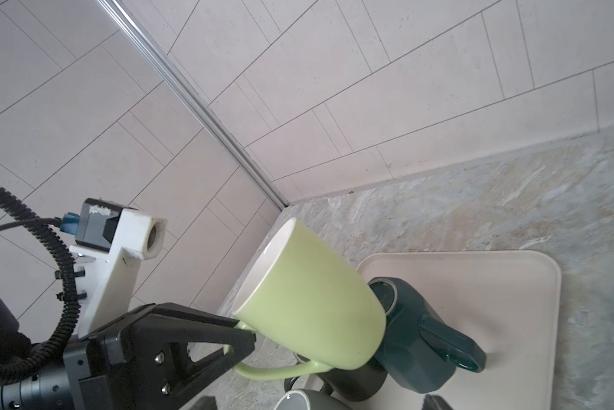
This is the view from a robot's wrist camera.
Question: If the image were spun half a turn in its own plane, would the dark teal mug seen at 423,349 lie to the right or left of the green mug seen at 305,300?
Options: left | right
Answer: left

Question: A person stands in front of the camera, facing it. Which of their hands, left or right, is nearer to the dark teal mug seen at 423,349?
Options: right | left
Answer: left

Question: Assuming identical actual sizes, which would cover more pixels: the green mug seen at 305,300 or the dark teal mug seen at 423,349?
Options: the dark teal mug | the green mug
Answer: the green mug

Question: Pulling a blind down over this picture from the top, which disappears first: the green mug seen at 305,300 or the black mug seen at 357,383?
Options: the green mug | the black mug
Answer: the green mug

